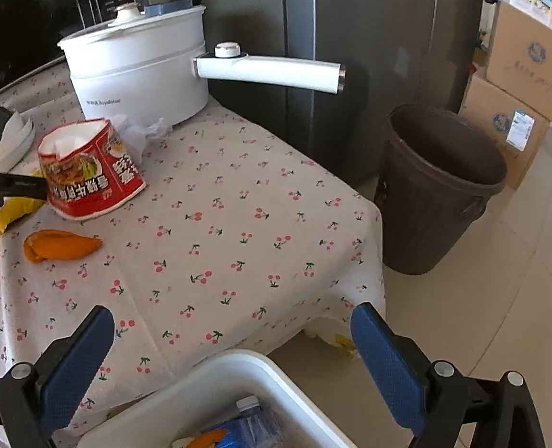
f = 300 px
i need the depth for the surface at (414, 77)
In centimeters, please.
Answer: approximately 61.7 centimeters
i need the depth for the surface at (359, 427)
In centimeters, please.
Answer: approximately 41.2 centimeters
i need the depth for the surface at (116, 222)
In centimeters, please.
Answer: approximately 28.4 centimeters
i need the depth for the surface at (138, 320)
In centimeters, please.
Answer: approximately 20.9 centimeters
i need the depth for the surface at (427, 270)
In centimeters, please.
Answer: approximately 61.3 centimeters
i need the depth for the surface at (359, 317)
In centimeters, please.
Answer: approximately 10.7 centimeters
